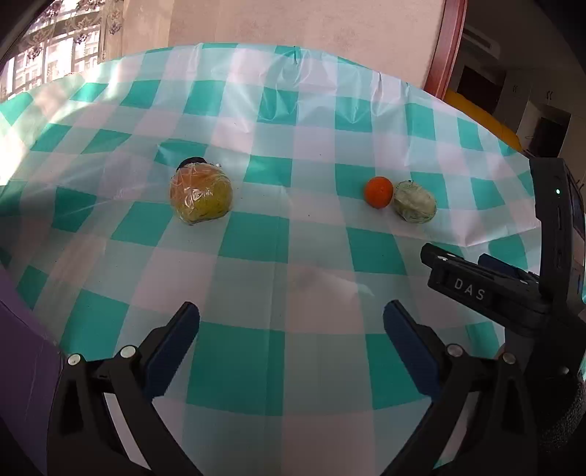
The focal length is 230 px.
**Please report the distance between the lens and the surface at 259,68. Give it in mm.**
250 millimetres

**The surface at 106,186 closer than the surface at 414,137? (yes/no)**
yes

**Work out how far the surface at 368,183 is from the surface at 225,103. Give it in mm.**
226 millimetres

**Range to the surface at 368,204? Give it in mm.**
262 millimetres

